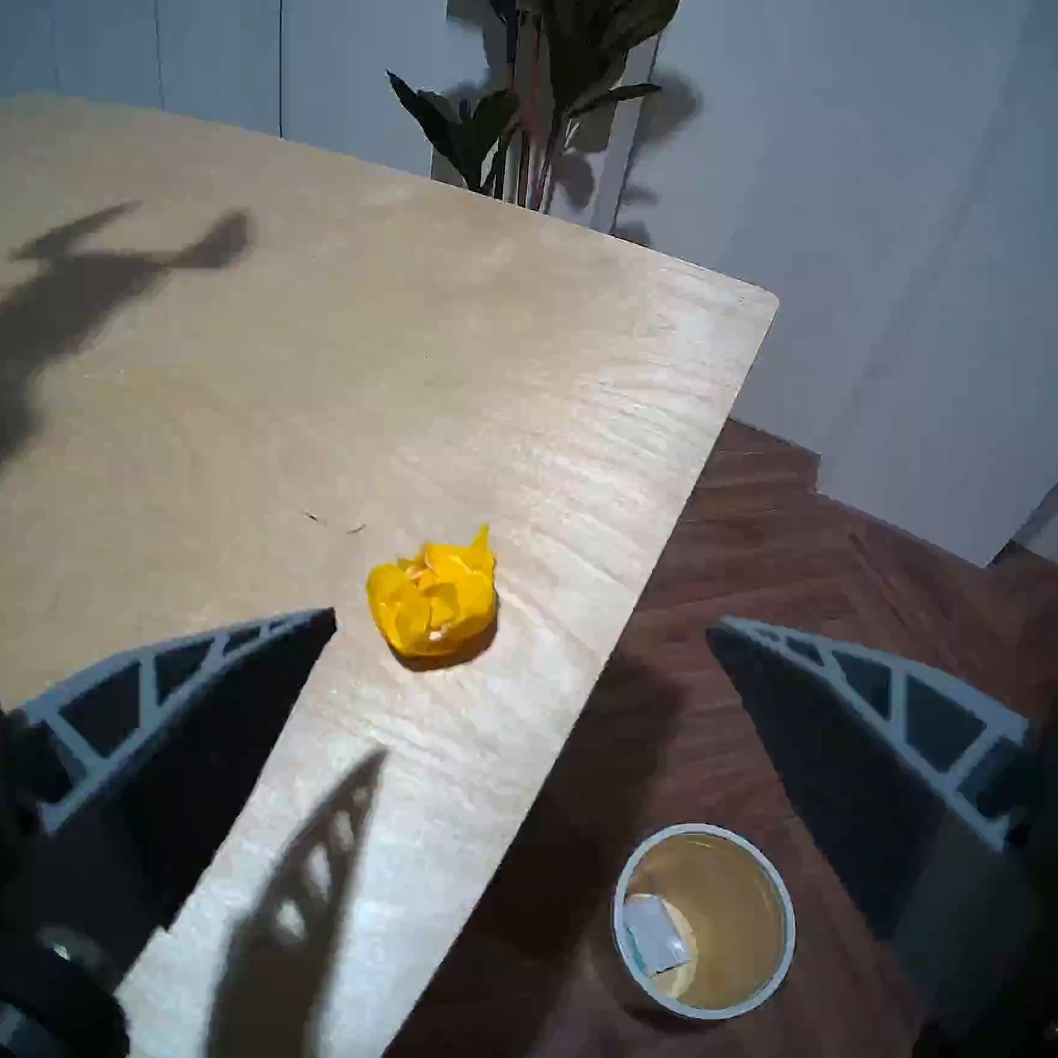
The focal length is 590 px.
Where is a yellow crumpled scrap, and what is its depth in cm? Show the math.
Location: (435, 603)
Opposite edges: (376, 625), (494, 585)
Apparent size = sqrt((494 - 376)**2 + (625 - 585)**2) = 125 px
True size ~ 3.7 cm
Distance = focal length * true size / apparent size = 590 * 3.7 / 125 = 17.5 cm
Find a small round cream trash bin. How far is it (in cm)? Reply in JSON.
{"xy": [739, 888], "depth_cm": 62.9}
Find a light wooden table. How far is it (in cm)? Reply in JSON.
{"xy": [258, 401], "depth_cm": 26.4}
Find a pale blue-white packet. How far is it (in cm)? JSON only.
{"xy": [656, 942], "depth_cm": 67.9}
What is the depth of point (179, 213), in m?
0.425
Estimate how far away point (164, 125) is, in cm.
63.2
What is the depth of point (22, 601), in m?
0.168
